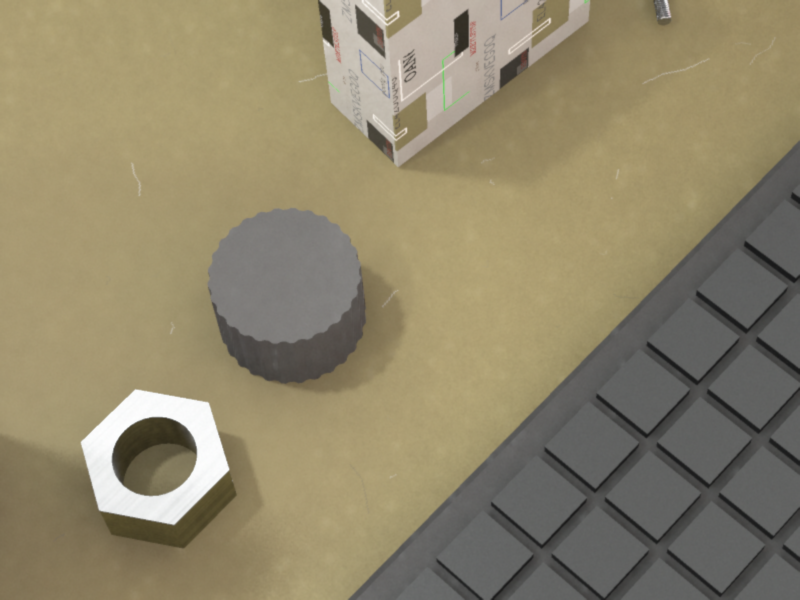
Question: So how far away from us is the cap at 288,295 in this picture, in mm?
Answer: 467 millimeters

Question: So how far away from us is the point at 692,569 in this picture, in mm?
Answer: 438 millimeters

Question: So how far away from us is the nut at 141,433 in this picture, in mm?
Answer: 467 millimeters

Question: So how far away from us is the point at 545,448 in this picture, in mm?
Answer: 454 millimeters

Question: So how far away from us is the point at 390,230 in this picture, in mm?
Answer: 502 millimeters

